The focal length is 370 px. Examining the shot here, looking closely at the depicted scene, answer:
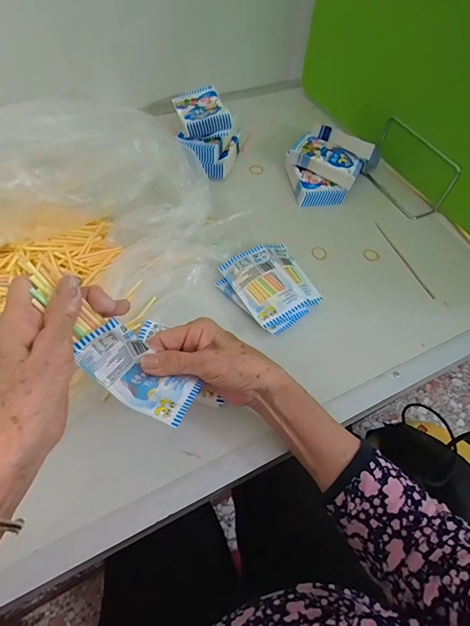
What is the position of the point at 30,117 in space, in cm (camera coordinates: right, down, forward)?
(-22.7, -21.7, 41.1)

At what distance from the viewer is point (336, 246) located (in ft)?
1.738

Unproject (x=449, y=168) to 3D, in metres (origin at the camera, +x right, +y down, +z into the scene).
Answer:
(0.307, -0.207, 0.529)

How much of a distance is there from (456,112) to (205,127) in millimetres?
320

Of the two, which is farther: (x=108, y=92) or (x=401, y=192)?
(x=108, y=92)

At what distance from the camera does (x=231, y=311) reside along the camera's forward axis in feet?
1.468

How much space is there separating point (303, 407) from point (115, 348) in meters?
0.171

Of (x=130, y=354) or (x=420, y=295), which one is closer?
(x=130, y=354)

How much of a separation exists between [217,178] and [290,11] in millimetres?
371

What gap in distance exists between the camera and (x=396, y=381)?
412 mm

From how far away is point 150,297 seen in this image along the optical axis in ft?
1.472

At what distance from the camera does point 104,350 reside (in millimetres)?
298

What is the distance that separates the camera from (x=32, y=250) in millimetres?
439

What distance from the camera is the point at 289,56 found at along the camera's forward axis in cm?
71.6

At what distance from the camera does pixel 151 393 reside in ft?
0.983

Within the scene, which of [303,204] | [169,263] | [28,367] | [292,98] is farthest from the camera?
[292,98]

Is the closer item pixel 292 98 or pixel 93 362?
pixel 93 362

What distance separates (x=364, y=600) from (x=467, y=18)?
1.877 ft

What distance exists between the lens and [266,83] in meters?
0.778

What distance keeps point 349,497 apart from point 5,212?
462mm

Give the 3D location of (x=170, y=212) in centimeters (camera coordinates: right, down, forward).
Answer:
(-8.1, -12.6, 46.2)

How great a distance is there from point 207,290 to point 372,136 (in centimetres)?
47.1

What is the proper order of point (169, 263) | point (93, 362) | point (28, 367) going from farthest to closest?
point (169, 263), point (93, 362), point (28, 367)
